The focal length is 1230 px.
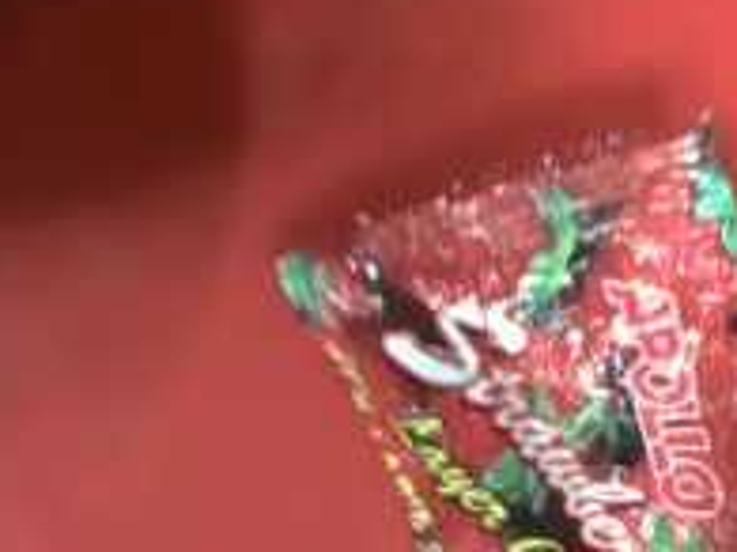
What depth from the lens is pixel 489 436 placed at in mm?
153

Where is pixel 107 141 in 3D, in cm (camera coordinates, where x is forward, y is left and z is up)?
(15.9, 3.0, 1.6)

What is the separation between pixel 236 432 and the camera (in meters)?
0.16

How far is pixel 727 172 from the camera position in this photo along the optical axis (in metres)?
0.16

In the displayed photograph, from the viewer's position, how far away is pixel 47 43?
158 millimetres

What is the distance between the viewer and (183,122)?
0.16 metres

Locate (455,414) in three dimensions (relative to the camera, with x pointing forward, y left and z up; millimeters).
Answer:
(154, -11, -17)

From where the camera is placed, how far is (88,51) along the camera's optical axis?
0.518ft

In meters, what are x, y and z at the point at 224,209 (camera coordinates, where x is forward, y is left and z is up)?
(0.159, 0.016, 0.008)

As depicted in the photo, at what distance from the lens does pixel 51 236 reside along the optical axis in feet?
0.53

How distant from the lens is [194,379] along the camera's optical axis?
162 mm

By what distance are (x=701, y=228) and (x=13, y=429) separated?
87 mm

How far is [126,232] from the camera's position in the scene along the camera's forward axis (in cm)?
16.0
